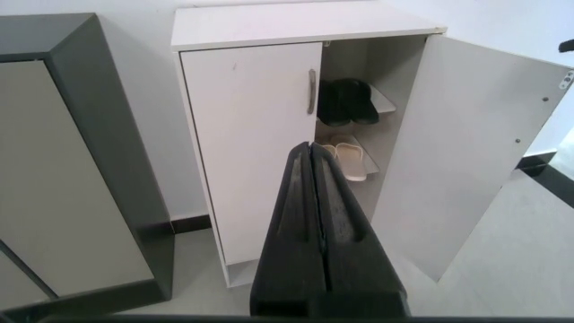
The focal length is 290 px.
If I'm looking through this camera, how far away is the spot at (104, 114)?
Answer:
~0.604 meters
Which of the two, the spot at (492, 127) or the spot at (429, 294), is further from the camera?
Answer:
The spot at (429, 294)
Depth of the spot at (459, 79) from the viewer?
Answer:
~0.539 meters
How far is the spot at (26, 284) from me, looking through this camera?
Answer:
~0.722 meters
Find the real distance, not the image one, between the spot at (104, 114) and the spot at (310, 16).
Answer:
~0.459 meters
